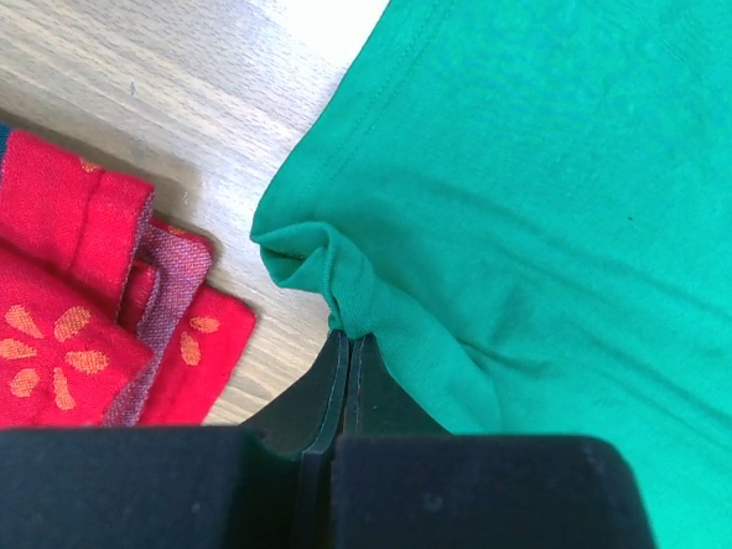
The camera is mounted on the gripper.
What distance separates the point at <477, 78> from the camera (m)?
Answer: 0.186
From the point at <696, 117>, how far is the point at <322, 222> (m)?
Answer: 0.152
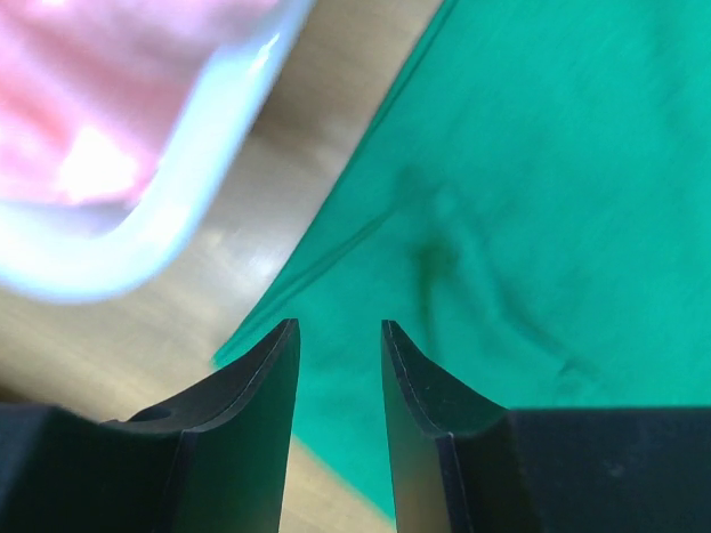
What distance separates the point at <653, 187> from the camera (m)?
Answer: 0.180
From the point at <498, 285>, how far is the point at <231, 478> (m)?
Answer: 0.156
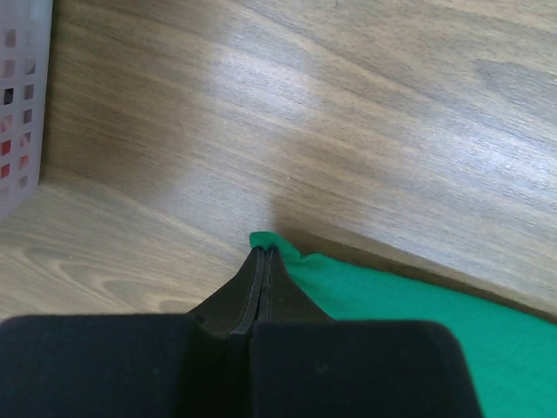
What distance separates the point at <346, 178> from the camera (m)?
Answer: 0.156
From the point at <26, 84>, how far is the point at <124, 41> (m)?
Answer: 0.043
